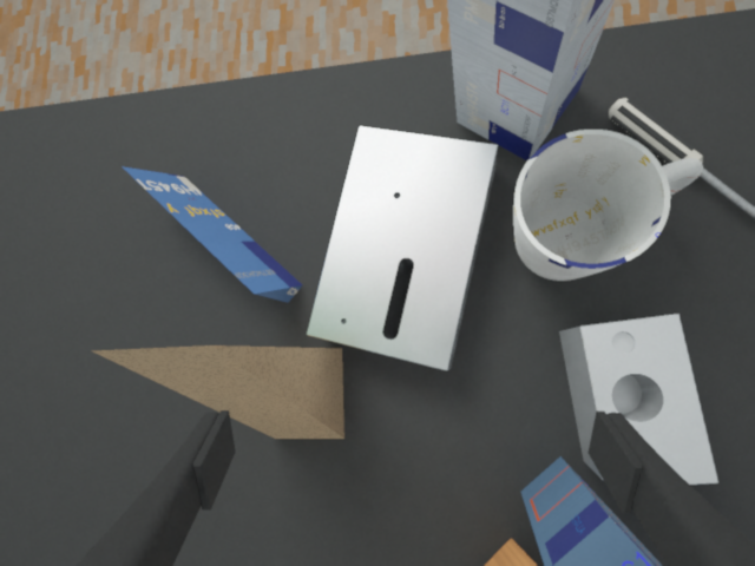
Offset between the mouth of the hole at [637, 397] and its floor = 3.3 cm
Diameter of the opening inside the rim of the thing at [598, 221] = 7.2 cm
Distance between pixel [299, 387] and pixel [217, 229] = 16.1 cm
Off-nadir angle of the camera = 15°
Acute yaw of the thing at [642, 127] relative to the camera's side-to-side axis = 47°
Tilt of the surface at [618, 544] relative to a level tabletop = 0°
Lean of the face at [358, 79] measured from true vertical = 90°
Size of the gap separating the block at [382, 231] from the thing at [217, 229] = 2.9 cm
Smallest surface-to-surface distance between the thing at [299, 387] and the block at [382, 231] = 0.6 cm
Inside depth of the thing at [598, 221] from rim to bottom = 8.6 cm
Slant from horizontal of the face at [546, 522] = 90°
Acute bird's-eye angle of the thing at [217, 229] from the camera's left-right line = 42°
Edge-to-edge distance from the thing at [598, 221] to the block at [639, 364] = 2.9 cm
